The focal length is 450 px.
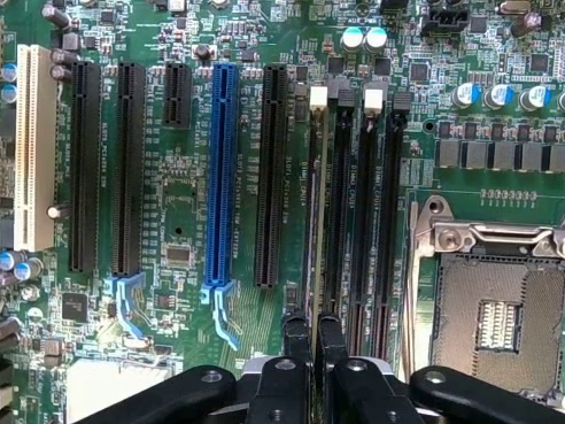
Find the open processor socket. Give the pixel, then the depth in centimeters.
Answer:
(500, 305), 18.4 centimeters

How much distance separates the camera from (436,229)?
181 mm

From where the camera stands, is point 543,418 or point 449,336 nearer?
point 543,418

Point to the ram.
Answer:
[320, 231]

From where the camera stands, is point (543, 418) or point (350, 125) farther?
point (350, 125)

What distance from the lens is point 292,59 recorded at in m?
0.186

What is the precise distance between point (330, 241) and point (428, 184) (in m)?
0.046

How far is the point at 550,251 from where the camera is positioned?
0.592ft

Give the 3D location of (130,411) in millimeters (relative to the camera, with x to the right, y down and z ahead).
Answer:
(-30, 39, 88)

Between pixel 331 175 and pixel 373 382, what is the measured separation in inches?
3.86

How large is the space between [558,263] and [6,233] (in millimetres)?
235

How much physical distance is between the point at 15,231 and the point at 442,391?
173 millimetres

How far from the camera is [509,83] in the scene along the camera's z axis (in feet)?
0.586

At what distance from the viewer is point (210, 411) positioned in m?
0.099

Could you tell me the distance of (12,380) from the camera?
0.685 feet

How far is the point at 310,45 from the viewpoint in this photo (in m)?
0.185

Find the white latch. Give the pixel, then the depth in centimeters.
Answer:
[319,97], 16.8 centimeters

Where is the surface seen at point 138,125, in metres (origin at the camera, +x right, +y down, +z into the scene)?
(-0.061, -0.037, 0.190)

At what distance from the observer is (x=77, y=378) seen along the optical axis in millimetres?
195
